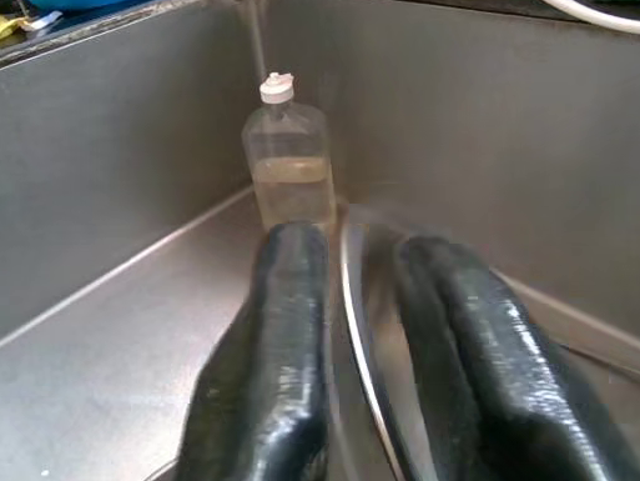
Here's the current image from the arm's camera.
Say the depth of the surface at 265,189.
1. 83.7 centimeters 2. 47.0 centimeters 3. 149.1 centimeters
2
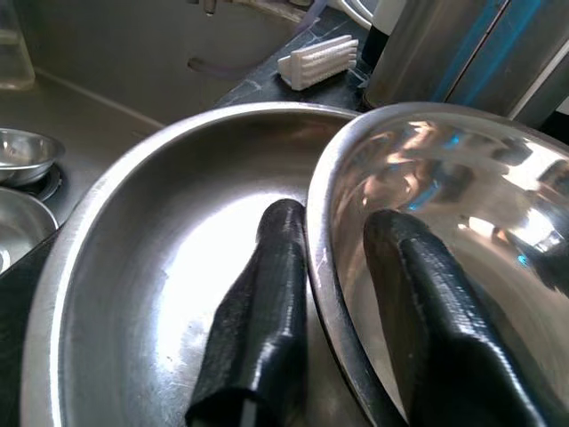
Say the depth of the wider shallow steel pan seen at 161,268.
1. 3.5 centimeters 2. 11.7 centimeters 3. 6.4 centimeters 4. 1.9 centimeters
2
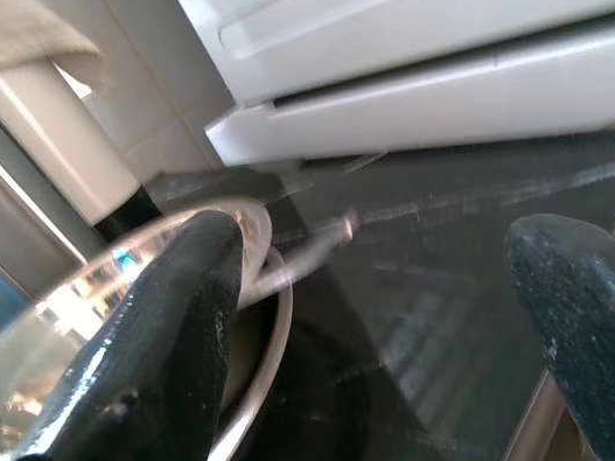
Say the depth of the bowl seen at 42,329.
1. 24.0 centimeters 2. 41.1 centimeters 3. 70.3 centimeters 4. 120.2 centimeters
1
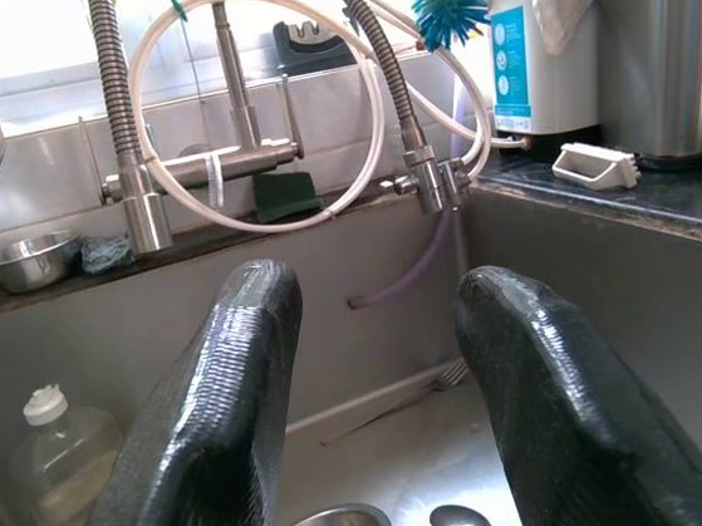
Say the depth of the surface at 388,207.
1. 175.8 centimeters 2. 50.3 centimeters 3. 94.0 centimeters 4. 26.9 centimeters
2
